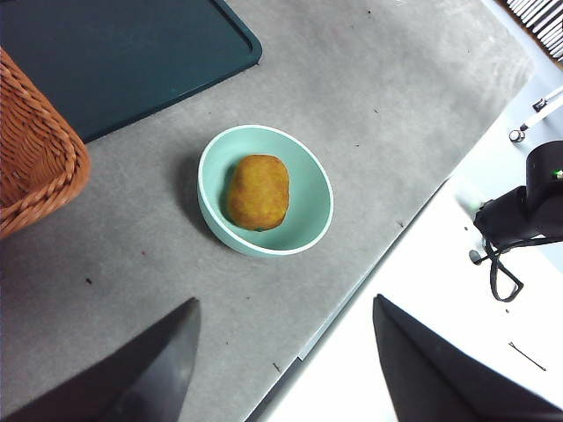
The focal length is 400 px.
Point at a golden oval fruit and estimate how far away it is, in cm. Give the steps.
Location: (257, 190)
Opposite edges: (257, 155), (257, 230)
Size in the image = 230 - 155 = 75 px
Physical size: about 6.7 cm
Depth = focal length * physical size / size in the image = 400 * 6.7 / 75 = 35.7 cm
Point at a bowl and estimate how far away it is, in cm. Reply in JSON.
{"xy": [310, 188], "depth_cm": 37.6}
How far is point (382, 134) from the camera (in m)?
0.510
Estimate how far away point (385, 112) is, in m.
0.533
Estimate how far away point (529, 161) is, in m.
0.445
